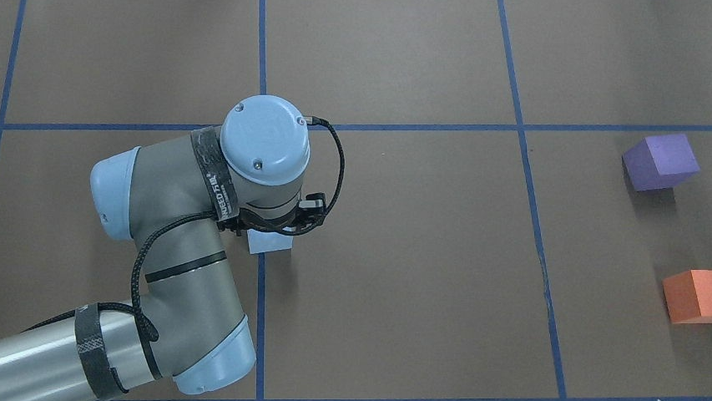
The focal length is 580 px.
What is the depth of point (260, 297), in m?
0.81
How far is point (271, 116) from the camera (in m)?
0.49
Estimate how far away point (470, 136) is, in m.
0.90
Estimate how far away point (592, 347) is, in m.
0.79
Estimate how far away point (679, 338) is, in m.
0.79
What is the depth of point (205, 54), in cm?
94.4
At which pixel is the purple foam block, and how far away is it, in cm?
(664, 161), 82.0 cm
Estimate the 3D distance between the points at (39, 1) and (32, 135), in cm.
24.9
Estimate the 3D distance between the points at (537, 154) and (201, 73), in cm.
53.7
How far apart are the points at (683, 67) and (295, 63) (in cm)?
62.7
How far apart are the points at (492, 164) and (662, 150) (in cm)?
22.7
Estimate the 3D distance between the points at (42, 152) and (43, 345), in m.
0.48
